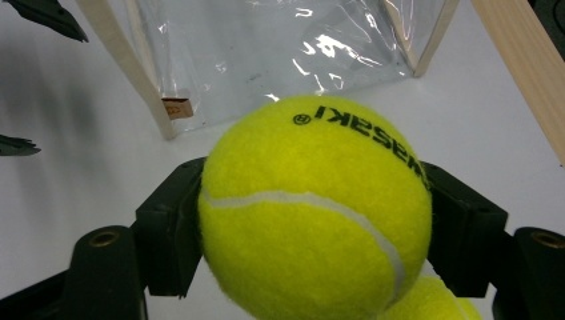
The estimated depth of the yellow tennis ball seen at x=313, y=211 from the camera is 60 millimetres.
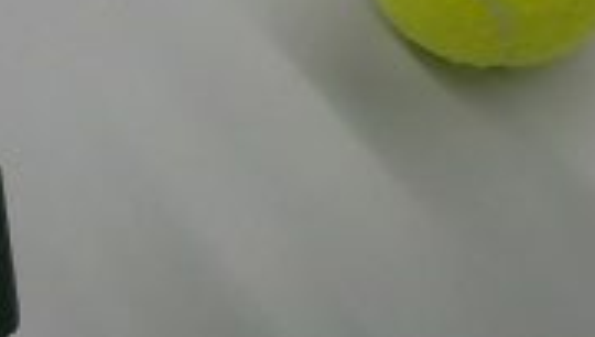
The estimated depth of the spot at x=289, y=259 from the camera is 160 millimetres.
